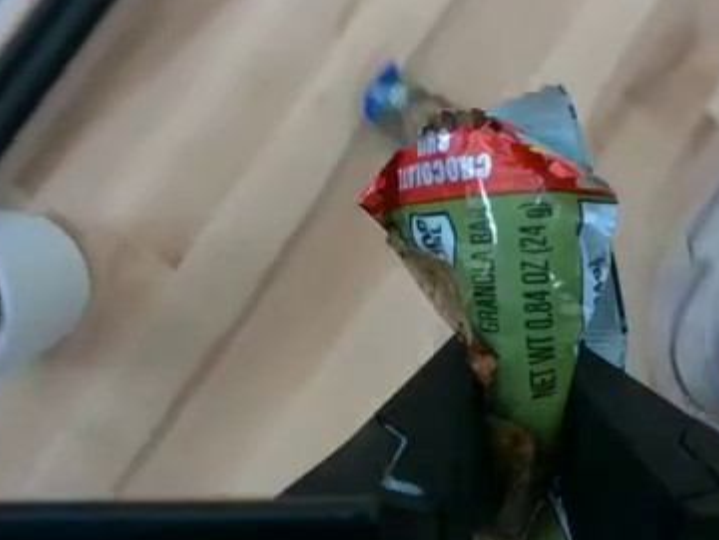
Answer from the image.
Question: Which object, the spot at (296, 299) or the plant pot at (0, 287), has more distance to the camera?
Answer: The spot at (296, 299)

Question: How far is the spot at (414, 183) from me, looking through this camera?
Answer: About 86 mm

Question: From the plant pot at (0, 287), how far is the spot at (414, 183)?
Answer: About 234 mm

Question: Which one is more distant from the lens: the spot at (540, 465) or the spot at (6, 21)?
Answer: The spot at (6, 21)

Question: Is the spot at (456, 317) in front of the spot at (372, 225), as seen from the camera? (yes/no)
Answer: Yes

Question: Tell me the distance from the viewpoint to the spot at (234, 129).
Answer: About 333 mm

Question: Can you measure the spot at (296, 299) to the spot at (456, 317)?
Answer: About 256 mm

Question: how far apart the spot at (372, 225) and the spot at (6, 21)
Answer: About 192 mm

